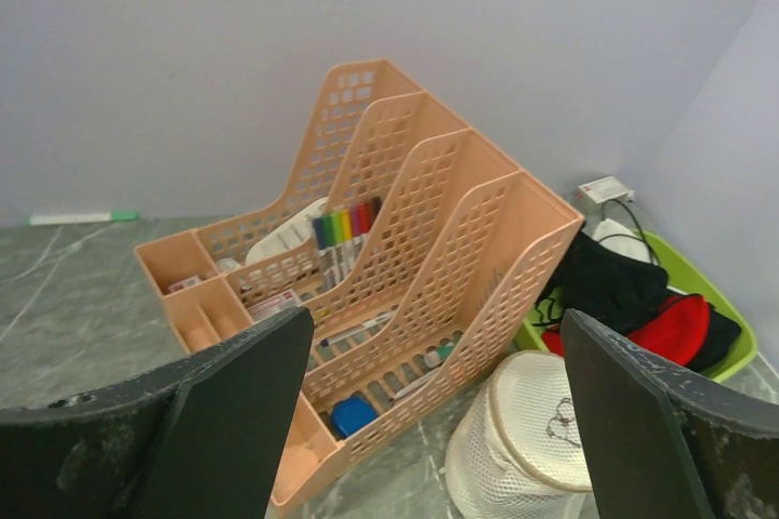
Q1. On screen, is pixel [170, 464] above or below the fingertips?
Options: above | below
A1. below

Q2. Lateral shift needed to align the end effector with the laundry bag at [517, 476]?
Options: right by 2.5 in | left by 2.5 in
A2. right by 2.5 in

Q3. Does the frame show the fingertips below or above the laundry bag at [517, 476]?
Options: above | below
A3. above

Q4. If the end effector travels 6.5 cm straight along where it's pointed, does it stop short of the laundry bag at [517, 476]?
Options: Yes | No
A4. No

